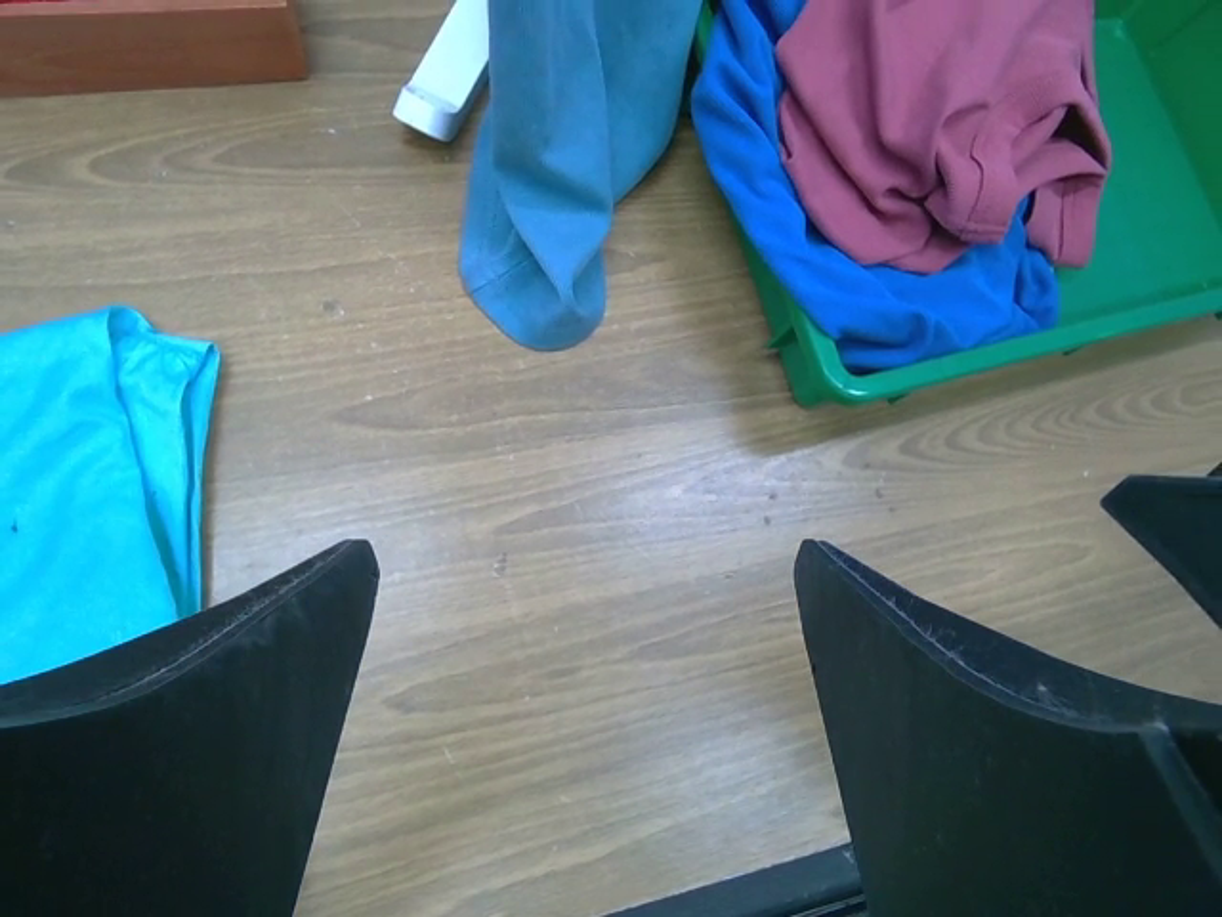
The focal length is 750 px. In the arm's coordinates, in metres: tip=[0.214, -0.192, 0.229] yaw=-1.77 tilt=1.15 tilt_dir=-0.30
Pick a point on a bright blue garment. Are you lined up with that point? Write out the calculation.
Bright blue garment: at (104, 396)
Where the gripper would land if it went straight down: (505, 625)
Gap right in the image ≈ -0.179 m
Gap up in the image ≈ 0.094 m
Image right, in the arm's axes = (cos(yaw), sin(yaw)) = (cos(-1.77), sin(-1.77)) = (-0.198, -0.980)
Image up, in the arm's axes = (-sin(yaw), cos(yaw)) = (0.980, -0.198)
Move = gap right · image right + gap up · image up = -0.179 · (-0.198, -0.980) + 0.094 · (0.980, -0.198) = (0.128, 0.157) m
New position = tip + move = (0.214, -0.192) + (0.128, 0.157) = (0.342, -0.035) m
Distance to move = √(0.128² + 0.157²) = 0.203 m
Lined up (within 0.02 m)? 0.203 ≥ 0.02, so no
